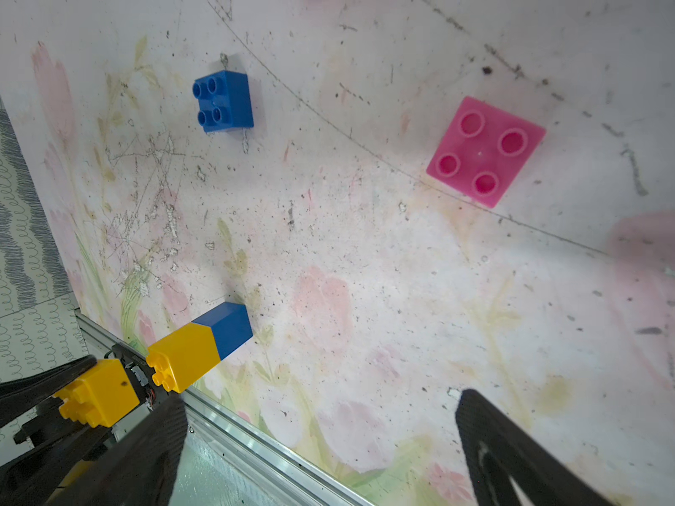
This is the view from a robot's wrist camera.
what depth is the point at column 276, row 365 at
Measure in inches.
10.5 inches.
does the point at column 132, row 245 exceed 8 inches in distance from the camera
Yes.
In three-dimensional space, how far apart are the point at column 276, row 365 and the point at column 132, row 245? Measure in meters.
0.251 meters.
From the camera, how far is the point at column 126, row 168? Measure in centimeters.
30.2 centimeters.
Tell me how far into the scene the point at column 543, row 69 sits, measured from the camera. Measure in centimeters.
11.7 centimeters.
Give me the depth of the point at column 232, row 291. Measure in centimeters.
26.8 centimeters.
